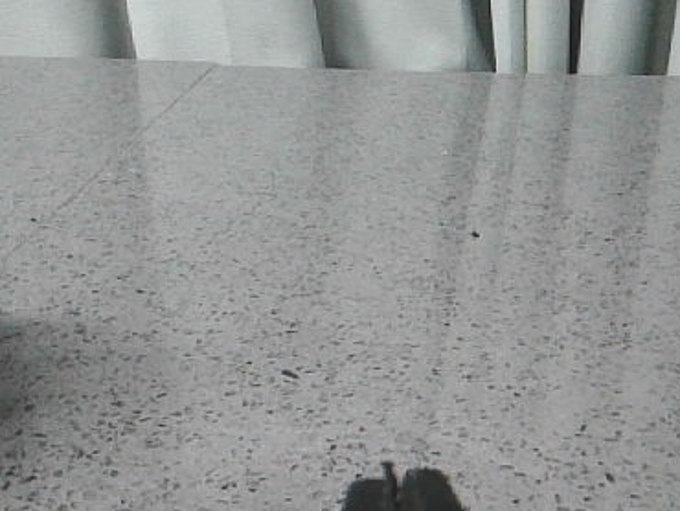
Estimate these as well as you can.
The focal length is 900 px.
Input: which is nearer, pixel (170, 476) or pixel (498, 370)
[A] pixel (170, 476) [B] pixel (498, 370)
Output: A
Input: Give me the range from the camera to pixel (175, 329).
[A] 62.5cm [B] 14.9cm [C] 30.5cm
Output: C
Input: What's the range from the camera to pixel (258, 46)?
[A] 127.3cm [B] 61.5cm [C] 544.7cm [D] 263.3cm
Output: B
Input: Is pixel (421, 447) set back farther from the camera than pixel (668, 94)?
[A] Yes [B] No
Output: B
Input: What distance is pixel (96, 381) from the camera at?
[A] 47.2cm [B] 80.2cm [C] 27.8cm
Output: C
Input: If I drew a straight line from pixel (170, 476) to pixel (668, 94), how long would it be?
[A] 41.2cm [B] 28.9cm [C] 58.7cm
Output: A
